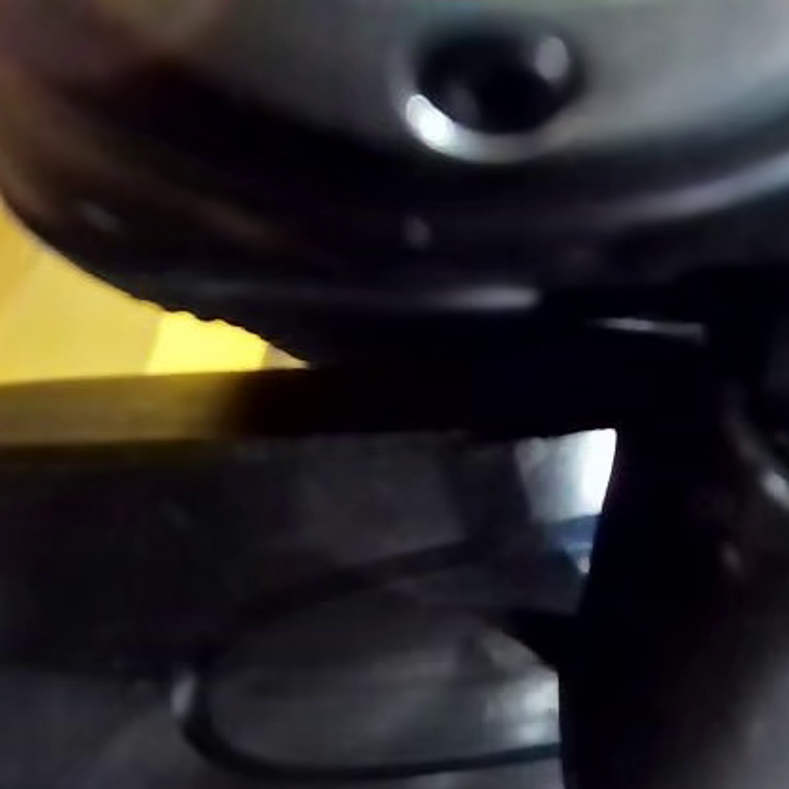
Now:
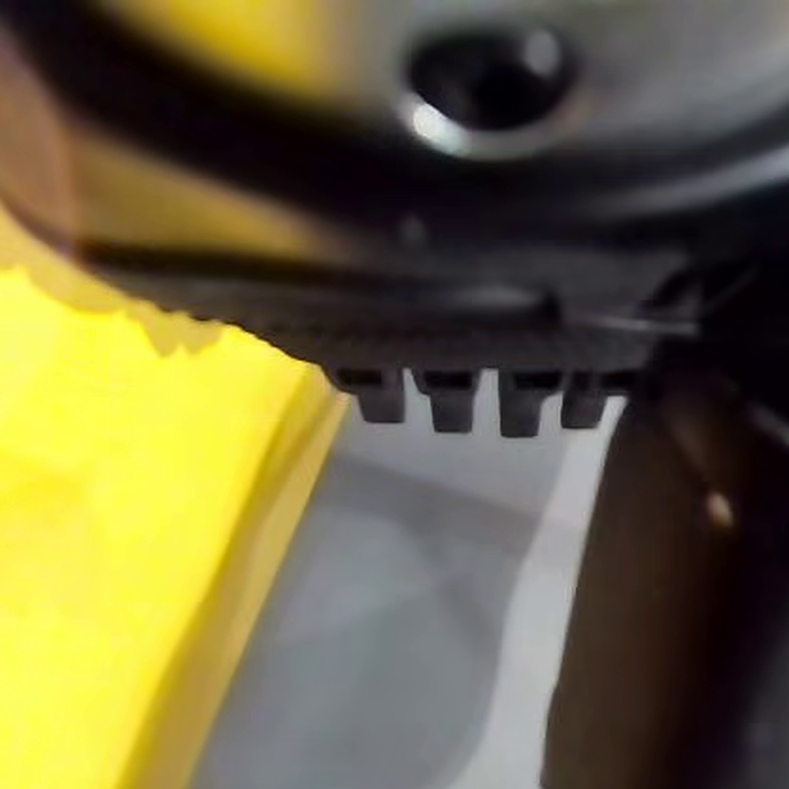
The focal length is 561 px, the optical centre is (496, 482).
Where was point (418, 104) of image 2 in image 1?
moved
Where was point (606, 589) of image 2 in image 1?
on the gripper
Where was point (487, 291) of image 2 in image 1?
on the gripper
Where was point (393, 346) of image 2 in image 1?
on the gripper
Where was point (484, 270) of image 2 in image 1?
on the gripper
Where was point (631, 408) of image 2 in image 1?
on the gripper
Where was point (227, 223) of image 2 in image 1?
moved
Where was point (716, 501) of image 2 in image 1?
on the gripper
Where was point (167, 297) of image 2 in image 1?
on the gripper
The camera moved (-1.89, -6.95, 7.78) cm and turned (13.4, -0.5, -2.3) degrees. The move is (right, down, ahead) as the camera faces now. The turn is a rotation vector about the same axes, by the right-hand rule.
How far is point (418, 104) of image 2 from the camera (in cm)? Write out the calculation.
In image 1: it moved, so can't triangulate
Estimated depth ≈ 4.3 cm
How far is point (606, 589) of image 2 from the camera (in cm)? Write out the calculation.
In image 1: it moves with the camera, so can't triangulate
Estimated depth ≈ 6.2 cm
